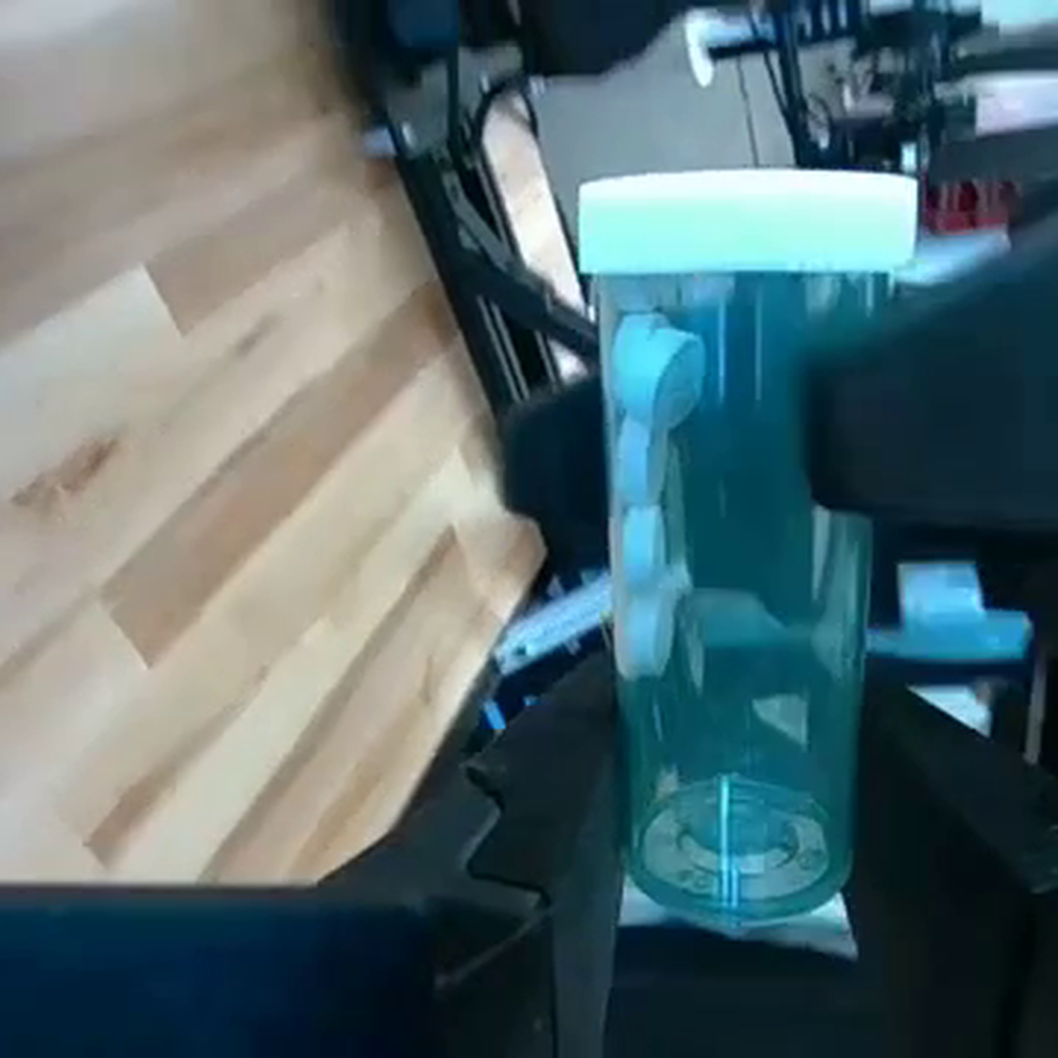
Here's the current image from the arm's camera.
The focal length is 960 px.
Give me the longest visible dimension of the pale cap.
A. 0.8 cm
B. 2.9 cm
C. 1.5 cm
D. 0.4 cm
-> B
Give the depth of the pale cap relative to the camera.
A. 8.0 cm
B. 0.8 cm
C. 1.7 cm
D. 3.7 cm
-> A
